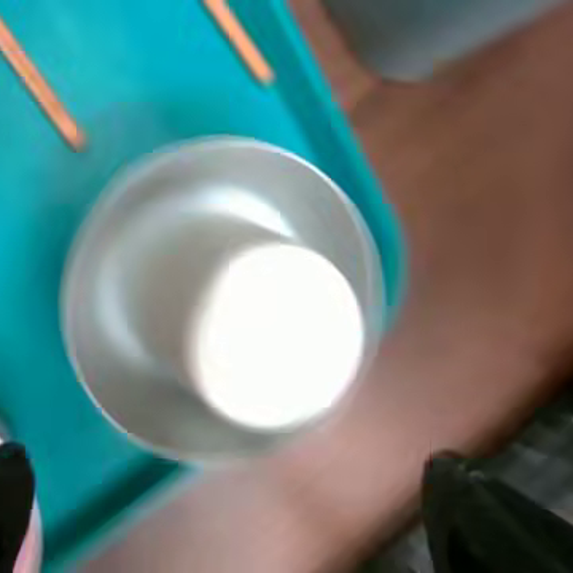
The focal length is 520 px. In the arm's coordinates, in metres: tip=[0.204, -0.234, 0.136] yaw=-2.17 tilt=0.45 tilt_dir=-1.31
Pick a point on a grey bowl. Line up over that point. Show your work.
Grey bowl: pixel (134, 287)
Going straight down, the gripper lands at: (140, 338)
Offset right in the picture ≈ -0.001 m
Offset up in the picture ≈ 0.020 m
Picture right, in the arm's axes = (cos(yaw), sin(yaw)) = (cos(-2.17), sin(-2.17)) = (-0.564, -0.826)
Picture up, in the arm's axes = (-sin(yaw), cos(yaw)) = (0.826, -0.564)
Move = offset right × picture right + offset up × picture up = -0.001 × (-0.564, -0.826) + 0.020 × (0.826, -0.564) = (0.017, -0.010) m
New position = tip + move = (0.204, -0.234) + (0.017, -0.010) = (0.221, -0.244) m
Distance to move = √(0.017² + (-0.010)²) = 0.01972 m
Lined up to begin with (within 0.02 m)? 0.01972 < 0.02, so yes
